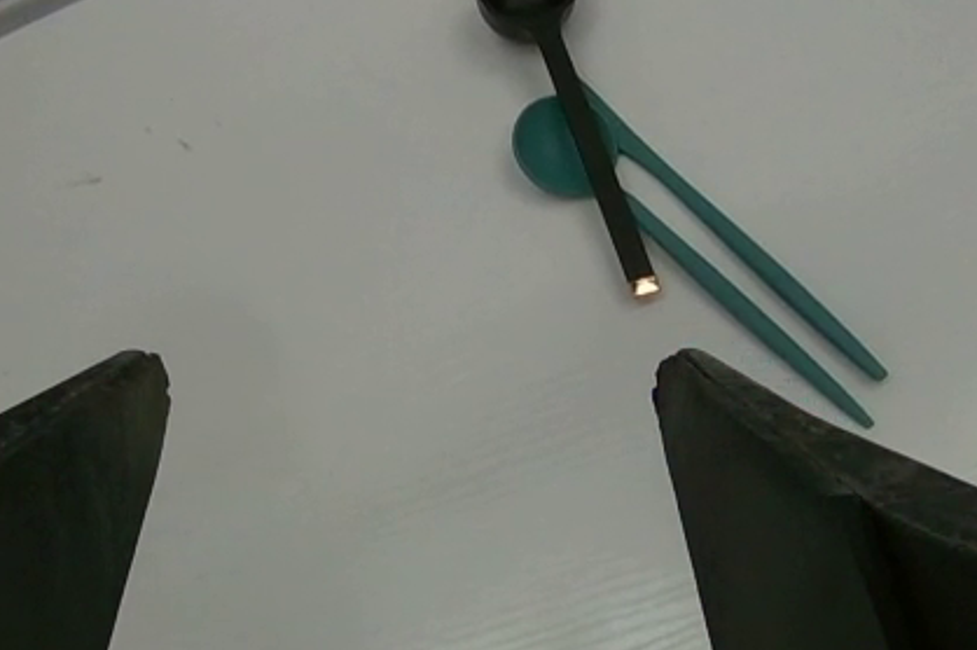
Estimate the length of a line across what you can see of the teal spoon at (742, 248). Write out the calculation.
True size ~ 15.3 cm
Opposite edges: (594, 110), (882, 378)
Size in the image = sqrt((882 - 594)**2 + (378 - 110)**2) = 393 px
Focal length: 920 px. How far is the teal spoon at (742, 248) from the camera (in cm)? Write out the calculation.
Depth = focal length * true size / size in the image = 920 * 15.3 / 393 = 35.8 cm
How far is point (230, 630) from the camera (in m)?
0.334
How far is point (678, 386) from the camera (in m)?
0.137
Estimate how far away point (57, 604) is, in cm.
11.0
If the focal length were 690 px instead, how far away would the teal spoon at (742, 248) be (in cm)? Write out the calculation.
Depth = focal length * true size / size in the image = 690 * 15.3 / 393 = 26.9 cm
